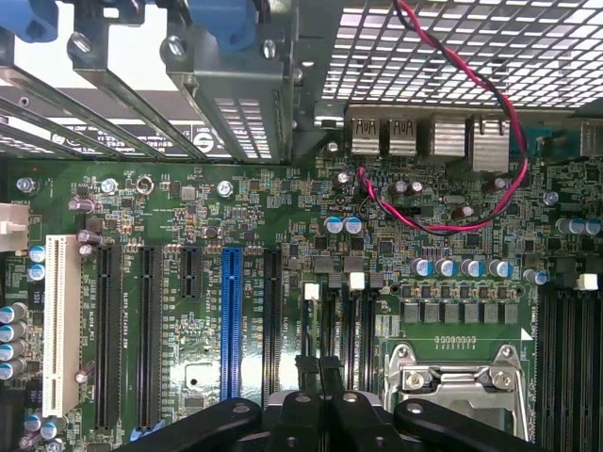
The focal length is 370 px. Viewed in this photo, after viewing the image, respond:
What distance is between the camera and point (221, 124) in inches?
4.76

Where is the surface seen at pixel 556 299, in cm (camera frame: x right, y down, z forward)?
(13.5, 3.7, 19.4)

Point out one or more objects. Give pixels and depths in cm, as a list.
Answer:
- motherboard (282, 235): 19.1 cm
- CPU socket (457, 376): 18.9 cm

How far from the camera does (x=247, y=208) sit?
19.1 cm

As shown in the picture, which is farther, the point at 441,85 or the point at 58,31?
the point at 441,85

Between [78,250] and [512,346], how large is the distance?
0.228m

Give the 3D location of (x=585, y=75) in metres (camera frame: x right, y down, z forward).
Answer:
(0.097, -0.053, 0.125)

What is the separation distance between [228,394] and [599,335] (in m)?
0.196

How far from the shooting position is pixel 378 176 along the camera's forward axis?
7.57 inches

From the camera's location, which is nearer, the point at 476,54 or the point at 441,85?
the point at 476,54

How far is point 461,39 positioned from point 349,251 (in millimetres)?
113

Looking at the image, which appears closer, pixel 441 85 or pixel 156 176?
pixel 441 85

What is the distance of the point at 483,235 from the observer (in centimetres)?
19.5

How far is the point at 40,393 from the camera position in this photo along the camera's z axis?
0.183 m

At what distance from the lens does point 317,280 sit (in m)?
0.191

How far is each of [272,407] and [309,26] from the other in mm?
102

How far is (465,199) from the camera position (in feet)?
0.639

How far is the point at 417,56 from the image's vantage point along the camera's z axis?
113 mm
